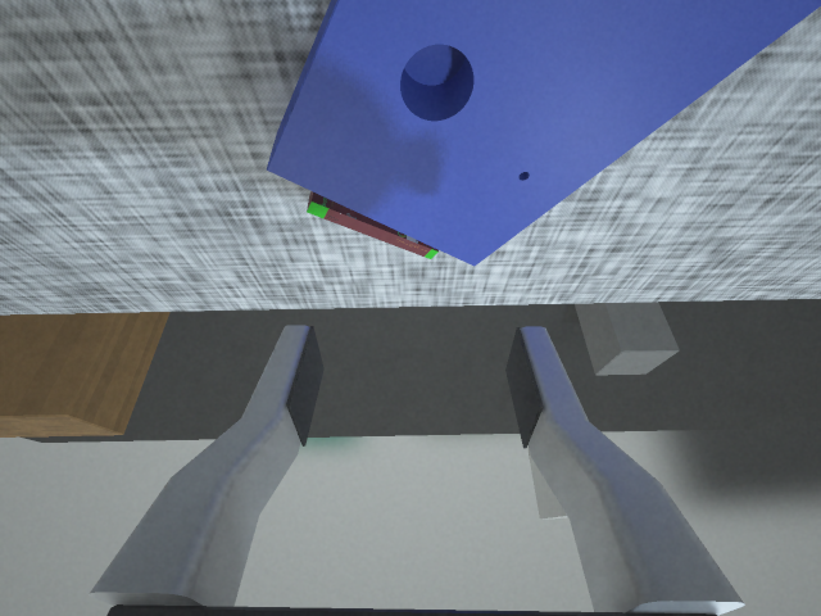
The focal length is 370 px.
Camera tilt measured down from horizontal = 32°
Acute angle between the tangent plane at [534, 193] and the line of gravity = 90°
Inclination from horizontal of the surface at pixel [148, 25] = 0°
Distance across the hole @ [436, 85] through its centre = 3 cm
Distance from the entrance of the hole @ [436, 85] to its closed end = 3 cm
